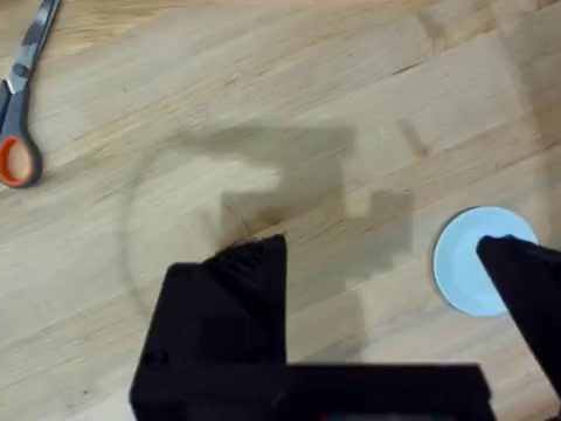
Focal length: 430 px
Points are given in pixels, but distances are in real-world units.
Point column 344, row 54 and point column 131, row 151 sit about 0.231 metres from each other.
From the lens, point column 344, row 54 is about 0.425 metres away.
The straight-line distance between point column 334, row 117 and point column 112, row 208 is 0.237 metres.
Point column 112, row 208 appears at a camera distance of 0.420 metres.
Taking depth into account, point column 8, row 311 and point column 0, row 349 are 0.038 metres apart.
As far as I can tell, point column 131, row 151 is 0.418 metres from the camera.
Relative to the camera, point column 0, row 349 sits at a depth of 0.420 metres.
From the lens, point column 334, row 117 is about 0.428 metres away.
